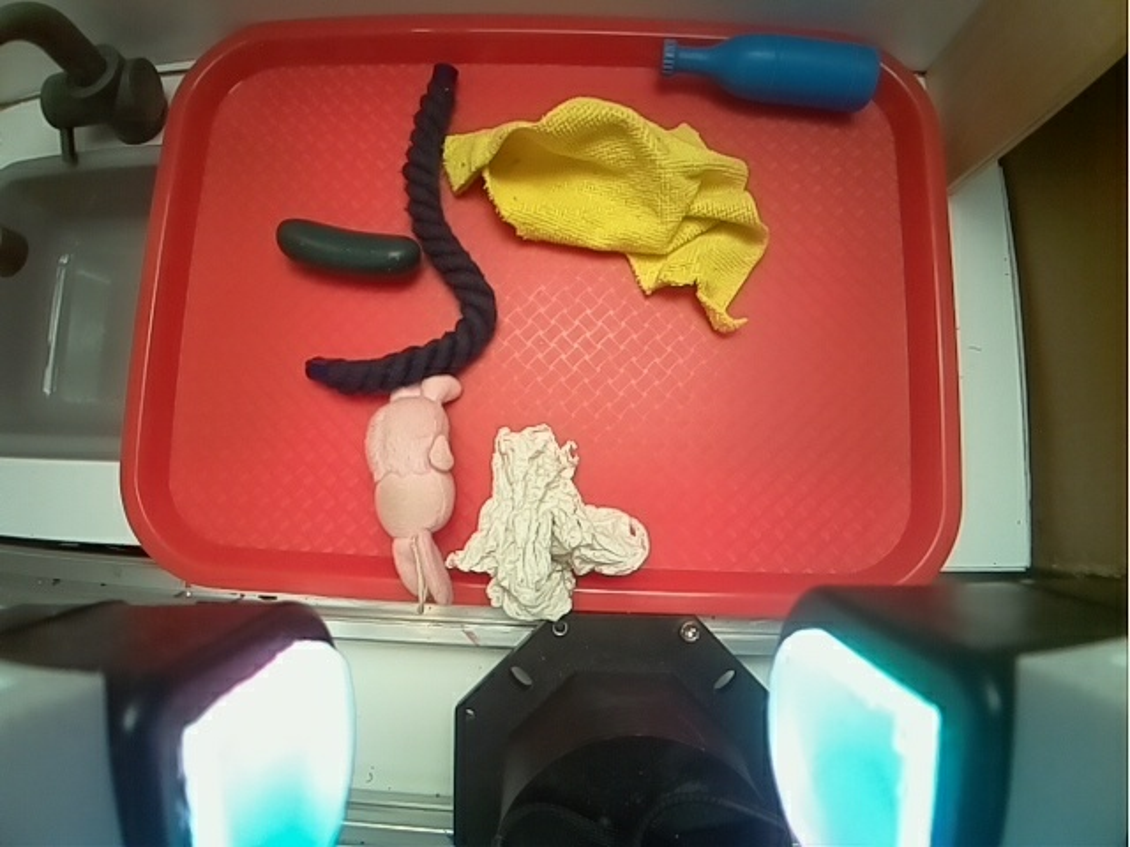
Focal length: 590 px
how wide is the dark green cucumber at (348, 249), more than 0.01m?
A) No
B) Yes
B)
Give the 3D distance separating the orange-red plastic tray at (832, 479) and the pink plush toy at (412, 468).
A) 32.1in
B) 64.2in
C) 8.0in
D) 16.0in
C)
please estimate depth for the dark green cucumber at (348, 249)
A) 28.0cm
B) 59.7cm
A)
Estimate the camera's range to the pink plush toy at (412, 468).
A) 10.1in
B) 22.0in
A)
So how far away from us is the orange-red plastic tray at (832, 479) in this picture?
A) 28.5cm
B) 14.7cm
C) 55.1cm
A)
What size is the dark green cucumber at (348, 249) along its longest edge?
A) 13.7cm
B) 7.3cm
B)
